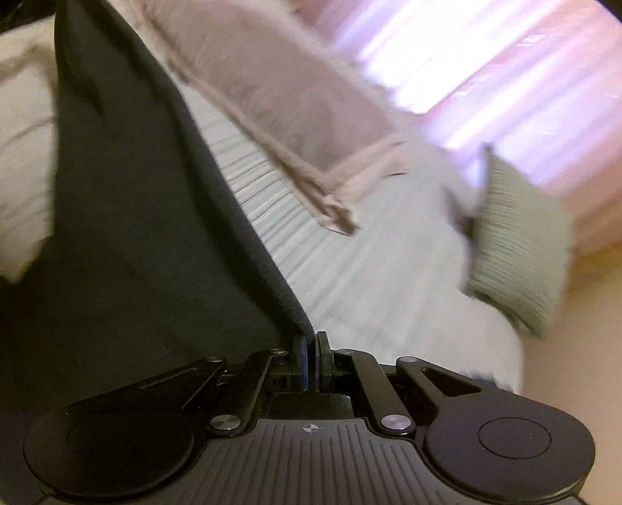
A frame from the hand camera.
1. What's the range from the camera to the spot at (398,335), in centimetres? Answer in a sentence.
In this image, the depth of the spot at (398,335) is roughly 41.2 centimetres.
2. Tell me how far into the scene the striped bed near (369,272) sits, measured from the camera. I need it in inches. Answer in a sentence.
The striped bed near (369,272) is at a depth of 17.2 inches.
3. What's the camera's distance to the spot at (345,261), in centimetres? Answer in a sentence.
Relative to the camera, the spot at (345,261) sits at a depth of 42.1 centimetres.
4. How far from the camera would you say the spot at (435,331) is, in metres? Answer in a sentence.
In camera coordinates, the spot at (435,331) has a depth of 0.451 metres.
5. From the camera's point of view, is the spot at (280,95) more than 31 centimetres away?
yep
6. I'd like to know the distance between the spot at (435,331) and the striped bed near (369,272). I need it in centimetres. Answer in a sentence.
In the real scene, the spot at (435,331) and the striped bed near (369,272) are separated by 15.7 centimetres, point to point.
